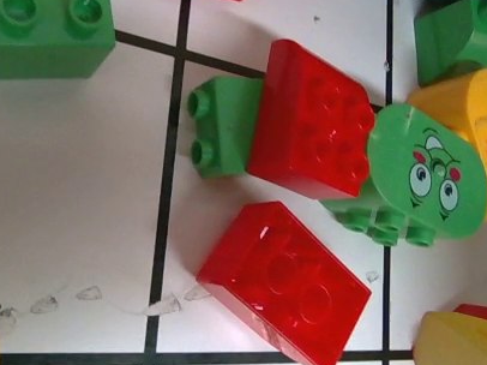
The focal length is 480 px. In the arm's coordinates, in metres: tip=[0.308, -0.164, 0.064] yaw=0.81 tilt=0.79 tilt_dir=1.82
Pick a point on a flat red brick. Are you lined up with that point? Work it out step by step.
Flat red brick: pixel (286, 285)
Spot straight below the gripper: (117, 304)
Error right in the picture ≈ 0.046 m
Error up in the picture ≈ 0.007 m
Picture right, in the arm's axes = (cos(yaw), sin(yaw)) = (cos(0.81), sin(0.81)) = (0.689, 0.724)
Picture up, in the arm's axes = (-sin(yaw), cos(yaw)) = (-0.724, 0.689)
Move = error right · picture right + error up · picture up = 0.046 · (0.689, 0.724) + 0.007 · (-0.724, 0.689) = (0.027, 0.038) m
Goal = tip + move = (0.308, -0.164) + (0.027, 0.038) = (0.335, -0.126) m
Length of the move = √(0.027² + 0.038²) = 0.047 m
Lined up (within 0.02 m)? 0.047 ≥ 0.02, so no
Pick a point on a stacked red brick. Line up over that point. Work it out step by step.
Stacked red brick: pixel (312, 120)
Spot straight below the gripper: (117, 304)
Error right in the picture ≈ 0.047 m
Error up in the picture ≈ 0.055 m
Picture right, in the arm's axes = (cos(yaw), sin(yaw)) = (cos(0.81), sin(0.81)) = (0.689, 0.724)
Picture up, in the arm's axes = (-sin(yaw), cos(yaw)) = (-0.724, 0.689)
Move = error right · picture right + error up · picture up = 0.047 · (0.689, 0.724) + 0.055 · (-0.724, 0.689) = (-0.007, 0.072) m
Goal = tip + move = (0.308, -0.164) + (-0.007, 0.072) = (0.301, -0.092) m
Length of the move = √((-0.007)² + 0.072²) = 0.072 m
Lined up already (within 0.02 m)? 0.072 ≥ 0.02, so no
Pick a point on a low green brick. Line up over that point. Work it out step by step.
Low green brick: pixel (218, 121)
Spot straight below the gripper: (117, 304)
Error right in the picture ≈ 0.025 m
Error up in the picture ≈ 0.056 m
Picture right, in the arm's axes = (cos(yaw), sin(yaw)) = (cos(0.81), sin(0.81)) = (0.689, 0.724)
Picture up, in the arm's axes = (-sin(yaw), cos(yaw)) = (-0.724, 0.689)
Move = error right · picture right + error up · picture up = 0.025 · (0.689, 0.724) + 0.056 · (-0.724, 0.689) = (-0.023, 0.057) m
Goal = tip + move = (0.308, -0.164) + (-0.023, 0.057) = (0.285, -0.107) m
Length of the move = √((-0.023)² + 0.057²) = 0.061 m
Lined up already (within 0.02 m)? 0.061 ≥ 0.02, so no
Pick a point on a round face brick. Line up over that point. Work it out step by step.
Round face brick: pixel (424, 171)
Spot straight below the gripper: (117, 304)
Error right in the picture ≈ 0.098 m
Error up in the picture ≈ 0.044 m
Picture right, in the arm's axes = (cos(yaw), sin(yaw)) = (cos(0.81), sin(0.81)) = (0.689, 0.724)
Picture up, in the arm's axes = (-sin(yaw), cos(yaw)) = (-0.724, 0.689)
Move = error right · picture right + error up · picture up = 0.098 · (0.689, 0.724) + 0.044 · (-0.724, 0.689) = (0.036, 0.101) m
Goal = tip + move = (0.308, -0.164) + (0.036, 0.101) = (0.344, -0.063) m
Length of the move = √(0.036² + 0.101²) = 0.107 m
Lined up already (within 0.02 m)? 0.107 ≥ 0.02, so no
